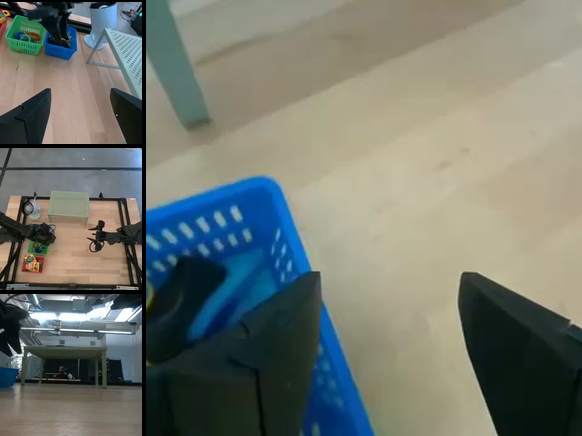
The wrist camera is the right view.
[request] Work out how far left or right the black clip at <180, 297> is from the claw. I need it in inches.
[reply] 3.2 inches to the left.
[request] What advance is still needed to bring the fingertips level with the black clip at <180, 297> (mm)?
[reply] Roughly 45 millimeters.
